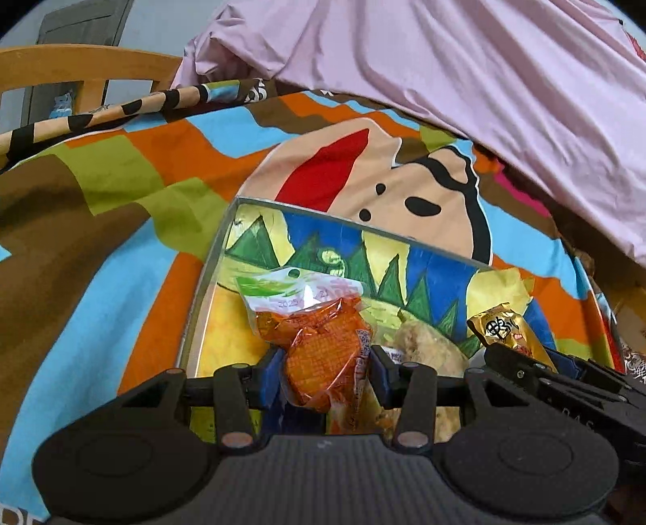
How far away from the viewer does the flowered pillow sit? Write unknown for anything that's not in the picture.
unknown

Where in the image can you see a pale snack? Write unknown for anything that's not in the picture.
[428, 343]

distance from the tray at [210, 259] to the spot at [384, 369]? Write unknown for anything that's not in the picture.
~139 mm.

Can you see the pink sheet?
Yes.

Is the spot at [91, 429] farther from the camera than the spot at [415, 381]?
No.

